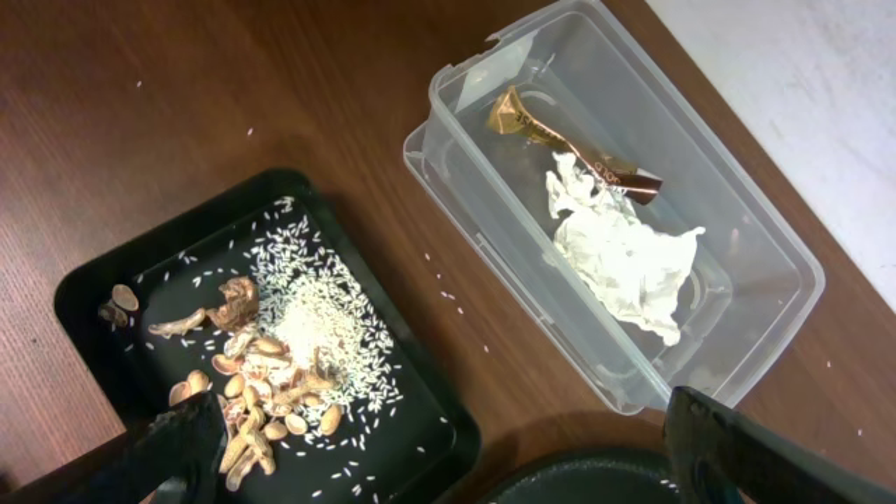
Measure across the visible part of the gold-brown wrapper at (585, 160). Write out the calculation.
Real size ~ 17.0 cm
Edge pixels: (496, 103), (649, 201)
Apparent size = sqrt((649 - 496)**2 + (201 - 103)**2) = 182 px
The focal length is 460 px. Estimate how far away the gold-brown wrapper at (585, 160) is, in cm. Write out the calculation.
Depth = focal length * real size / apparent size = 460 * 17.0 / 182 = 43.0 cm
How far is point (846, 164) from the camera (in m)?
0.471
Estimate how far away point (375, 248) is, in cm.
39.1
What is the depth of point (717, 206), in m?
0.404
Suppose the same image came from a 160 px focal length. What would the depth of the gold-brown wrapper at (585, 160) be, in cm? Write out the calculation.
Depth = focal length * real size / apparent size = 160 * 17.0 / 182 = 14.9 cm
